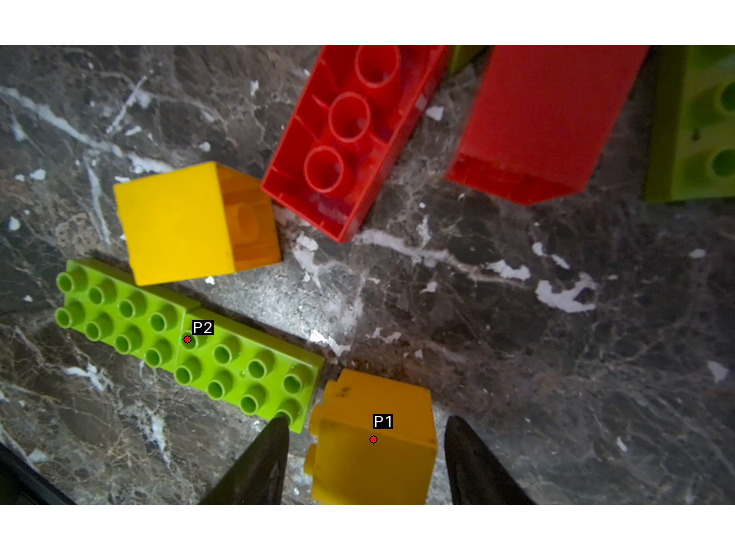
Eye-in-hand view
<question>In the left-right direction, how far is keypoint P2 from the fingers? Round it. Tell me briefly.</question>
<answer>About 0.08 m left, I think.</answer>
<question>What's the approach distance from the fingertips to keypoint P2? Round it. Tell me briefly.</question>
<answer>Close to 0.03 m.</answer>
